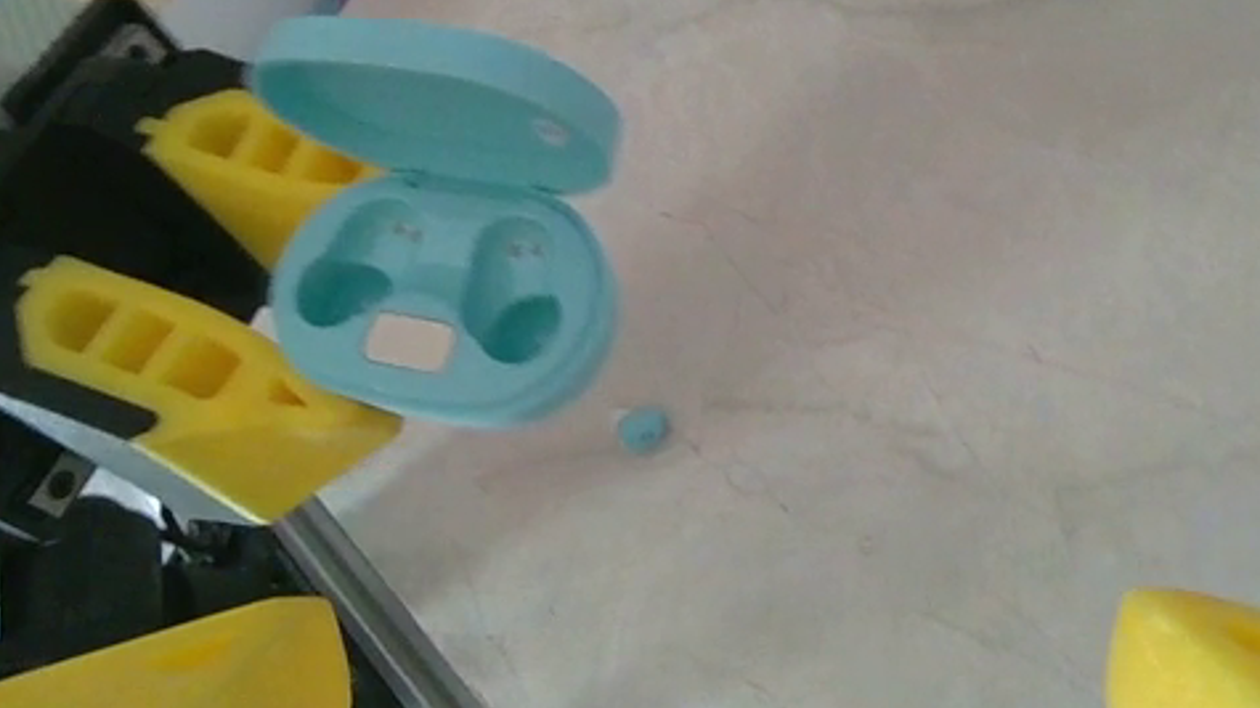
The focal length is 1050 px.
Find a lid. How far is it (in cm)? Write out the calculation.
Location: (404, 94)
Edges: (250, 71), (620, 130)
Apparent size = √((620 − 250)² + (130 − 71)²) = 375 px
True size ≈ 5.7 cm
Depth = focal length × true size ÷ apparent size = 1050 × 5.7 ÷ 375 = 16.0 cm
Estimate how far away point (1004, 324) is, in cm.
39.0
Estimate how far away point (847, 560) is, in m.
0.393
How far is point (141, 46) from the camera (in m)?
0.221
